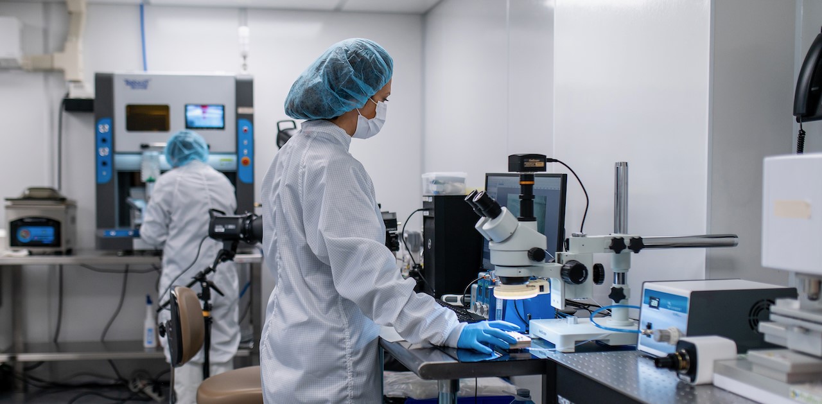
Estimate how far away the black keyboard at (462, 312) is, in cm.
181.9
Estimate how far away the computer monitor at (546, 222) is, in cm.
177.3
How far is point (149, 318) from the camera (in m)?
3.730
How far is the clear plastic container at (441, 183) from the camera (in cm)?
234.4
